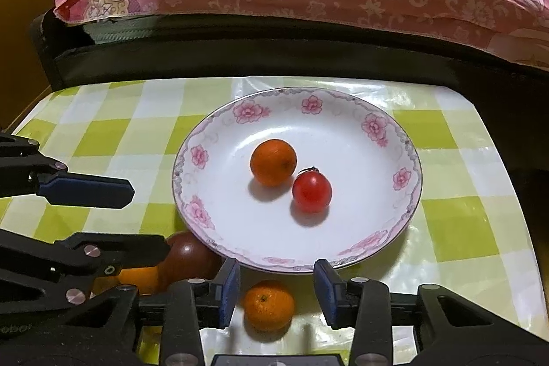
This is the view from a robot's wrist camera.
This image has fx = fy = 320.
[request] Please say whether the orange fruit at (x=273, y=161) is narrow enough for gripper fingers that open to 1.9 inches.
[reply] yep
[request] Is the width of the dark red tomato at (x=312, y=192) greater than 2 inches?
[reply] nope
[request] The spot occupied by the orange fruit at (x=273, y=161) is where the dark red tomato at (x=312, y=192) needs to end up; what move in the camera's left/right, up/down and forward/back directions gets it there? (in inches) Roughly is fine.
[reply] 1 inch to the left, 1 inch up and 1 inch forward
